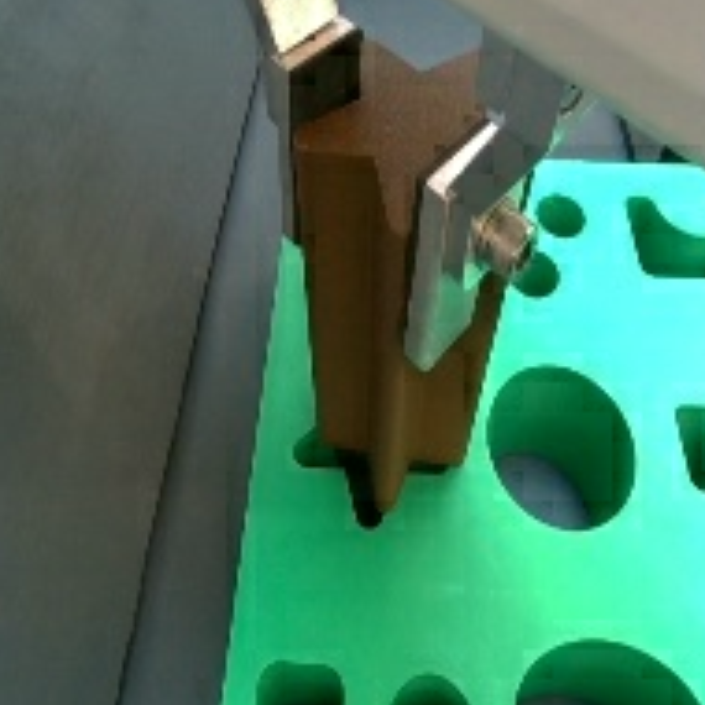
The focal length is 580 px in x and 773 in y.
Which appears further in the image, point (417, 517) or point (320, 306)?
point (417, 517)

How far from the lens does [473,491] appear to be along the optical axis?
0.20m

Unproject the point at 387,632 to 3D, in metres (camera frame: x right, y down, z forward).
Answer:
(0.011, 0.066, 0.181)

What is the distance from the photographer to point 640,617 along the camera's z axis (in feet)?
0.60

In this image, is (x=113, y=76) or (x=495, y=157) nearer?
(x=495, y=157)

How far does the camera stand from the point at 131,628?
22.6 centimetres

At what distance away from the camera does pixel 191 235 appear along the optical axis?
31.3cm

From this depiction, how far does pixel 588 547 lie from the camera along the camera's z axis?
19.3 centimetres

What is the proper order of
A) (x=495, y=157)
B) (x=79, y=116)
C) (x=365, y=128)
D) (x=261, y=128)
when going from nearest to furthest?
1. (x=495, y=157)
2. (x=365, y=128)
3. (x=79, y=116)
4. (x=261, y=128)

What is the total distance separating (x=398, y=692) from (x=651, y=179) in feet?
0.70

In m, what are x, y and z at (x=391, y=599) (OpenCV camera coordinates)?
(0.012, 0.060, 0.186)

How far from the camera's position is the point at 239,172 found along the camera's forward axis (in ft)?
1.19

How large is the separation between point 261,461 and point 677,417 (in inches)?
6.16

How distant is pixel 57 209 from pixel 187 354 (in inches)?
3.00

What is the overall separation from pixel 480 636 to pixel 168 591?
5.17 inches

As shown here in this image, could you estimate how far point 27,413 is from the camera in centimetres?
21.7

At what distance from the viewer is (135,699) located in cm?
21.8

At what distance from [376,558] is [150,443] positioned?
0.389 feet

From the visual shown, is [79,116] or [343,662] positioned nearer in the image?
[343,662]

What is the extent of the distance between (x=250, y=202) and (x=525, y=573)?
233mm

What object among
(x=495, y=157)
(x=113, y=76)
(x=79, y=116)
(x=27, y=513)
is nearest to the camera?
(x=495, y=157)

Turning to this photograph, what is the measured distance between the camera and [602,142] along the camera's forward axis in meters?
0.37

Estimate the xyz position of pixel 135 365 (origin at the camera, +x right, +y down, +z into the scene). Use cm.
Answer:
(-9.9, 0.5, 26.1)
